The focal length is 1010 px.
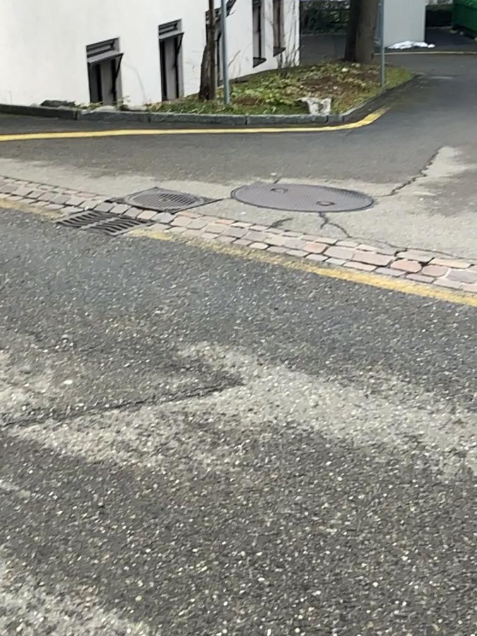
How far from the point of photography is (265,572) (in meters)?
2.74

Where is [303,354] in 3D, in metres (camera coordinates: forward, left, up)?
(4.08, -0.26, -0.14)

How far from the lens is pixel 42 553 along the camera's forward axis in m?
2.79

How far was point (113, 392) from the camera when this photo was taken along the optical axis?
374cm

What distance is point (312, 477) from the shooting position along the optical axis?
10.5ft

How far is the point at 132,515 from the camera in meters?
2.98

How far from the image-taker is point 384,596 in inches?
105

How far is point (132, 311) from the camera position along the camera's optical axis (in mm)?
4479

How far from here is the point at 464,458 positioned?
333cm

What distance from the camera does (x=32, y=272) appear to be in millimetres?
4910
